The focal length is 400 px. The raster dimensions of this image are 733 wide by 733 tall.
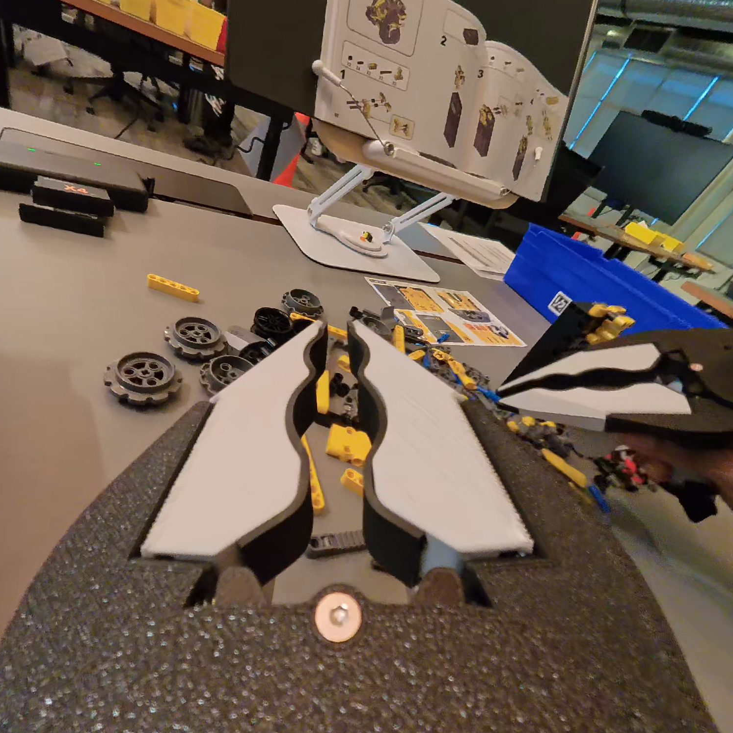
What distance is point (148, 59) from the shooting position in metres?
1.328

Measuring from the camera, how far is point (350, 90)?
34.9cm

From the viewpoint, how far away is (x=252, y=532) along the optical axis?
65mm

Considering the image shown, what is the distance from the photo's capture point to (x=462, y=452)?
0.274 ft

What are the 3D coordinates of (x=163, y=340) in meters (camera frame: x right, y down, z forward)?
(-0.139, -0.018, 0.259)

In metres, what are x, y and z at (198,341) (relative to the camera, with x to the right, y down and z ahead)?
(-0.113, -0.017, 0.256)

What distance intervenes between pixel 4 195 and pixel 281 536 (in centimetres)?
41.3

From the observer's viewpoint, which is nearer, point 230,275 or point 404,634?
point 404,634

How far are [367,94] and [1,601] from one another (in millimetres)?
420

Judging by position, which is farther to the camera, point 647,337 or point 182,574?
point 647,337

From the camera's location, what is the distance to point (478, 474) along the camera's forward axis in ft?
0.259

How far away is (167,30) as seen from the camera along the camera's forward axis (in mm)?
1253

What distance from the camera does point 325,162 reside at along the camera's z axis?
14.773 ft

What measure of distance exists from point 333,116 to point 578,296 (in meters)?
0.444

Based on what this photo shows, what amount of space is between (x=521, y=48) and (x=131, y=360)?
0.517 metres

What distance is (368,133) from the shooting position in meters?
0.372

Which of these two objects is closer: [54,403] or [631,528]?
[54,403]
